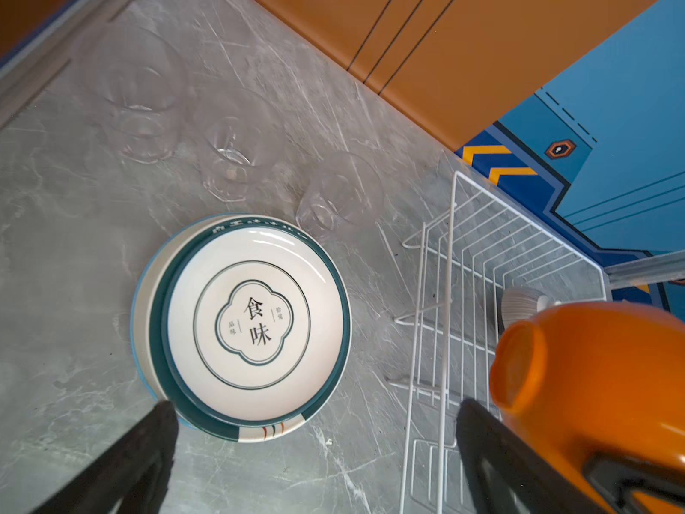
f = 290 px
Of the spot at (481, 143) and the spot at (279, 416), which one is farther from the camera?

spot at (481, 143)

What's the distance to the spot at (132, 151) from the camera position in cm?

28.8

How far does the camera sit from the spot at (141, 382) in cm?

24.4

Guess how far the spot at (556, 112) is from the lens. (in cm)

52.9

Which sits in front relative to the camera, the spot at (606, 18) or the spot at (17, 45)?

spot at (17, 45)

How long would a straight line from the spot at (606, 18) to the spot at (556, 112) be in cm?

13.5

